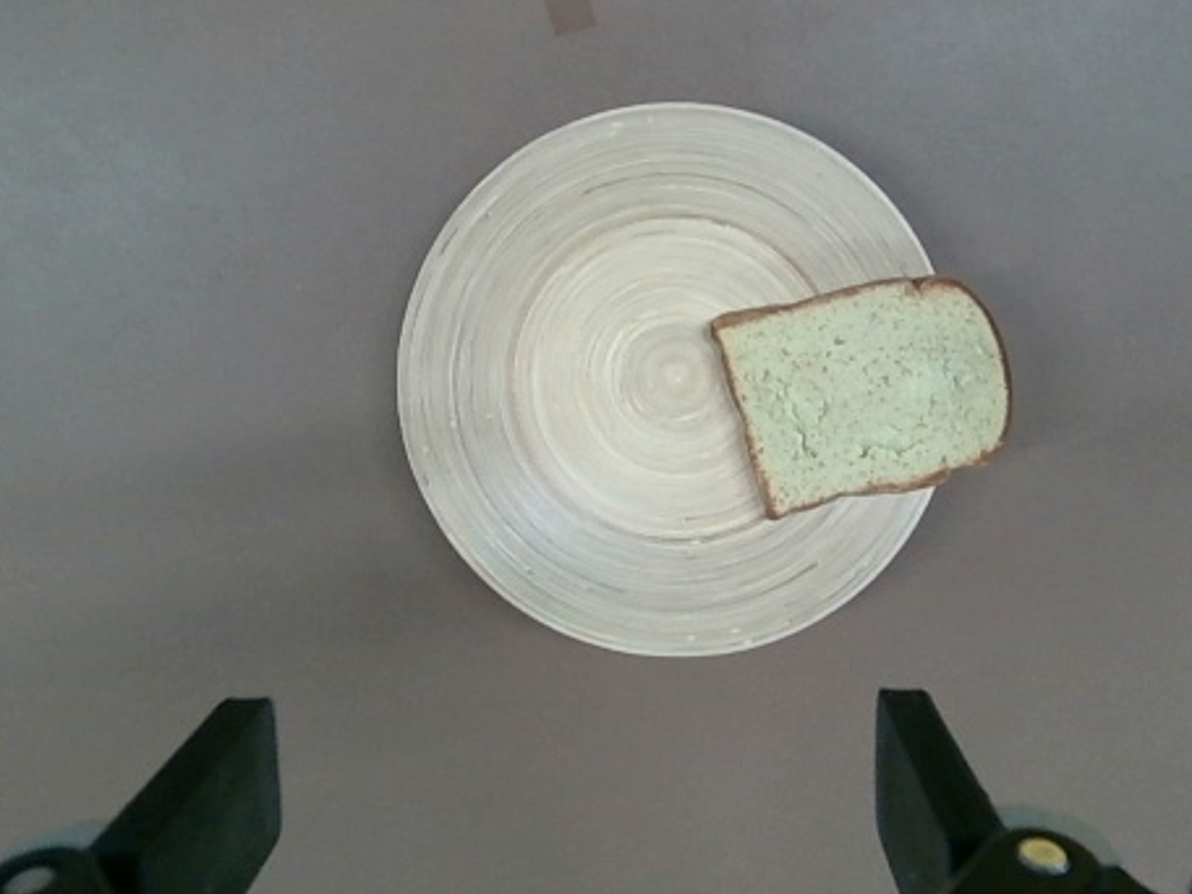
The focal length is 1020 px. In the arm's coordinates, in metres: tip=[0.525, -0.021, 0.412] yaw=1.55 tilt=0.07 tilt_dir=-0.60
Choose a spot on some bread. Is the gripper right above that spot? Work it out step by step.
Bread: at (866, 385)
Where the gripper would land: (657, 332)
Error right in the picture ≈ 0.110 m
Error up in the picture ≈ -0.024 m
Picture right, in the arm's axes = (cos(yaw), sin(yaw)) = (cos(1.55), sin(1.55)) = (0.021, 1.000)
Picture up, in the arm's axes = (-sin(yaw), cos(yaw)) = (-1.000, 0.021)
Move = error right × picture right + error up × picture up = 0.110 × (0.021, 1.000) + (-0.024) × (-1.000, 0.021) = (0.026, 0.109) m
Goal = tip + move = (0.525, -0.021) + (0.026, 0.109) = (0.551, 0.088) m
Distance to move = √(0.026² + 0.109²) = 0.112 m
Lined up (within 0.02 m)? 0.112 ≥ 0.02, so no
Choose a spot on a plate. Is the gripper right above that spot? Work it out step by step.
Plate: at (571, 430)
Where the gripper would land: (657, 332)
Error right in the picture ≈ -0.050 m
Error up in the picture ≈ -0.055 m
Picture right, in the arm's axes = (cos(yaw), sin(yaw)) = (cos(1.55), sin(1.55)) = (0.021, 1.000)
Picture up, in the arm's axes = (-sin(yaw), cos(yaw)) = (-1.000, 0.021)
Move = error right × picture right + error up × picture up = -0.050 × (0.021, 1.000) + (-0.055) × (-1.000, 0.021) = (0.054, -0.051) m
Goal = tip + move = (0.525, -0.021) + (0.054, -0.051) = (0.579, -0.072) m
Distance to move = √(0.054² + (-0.051)²) = 0.074 m
Lined up (within 0.02 m)? 0.074 ≥ 0.02, so no
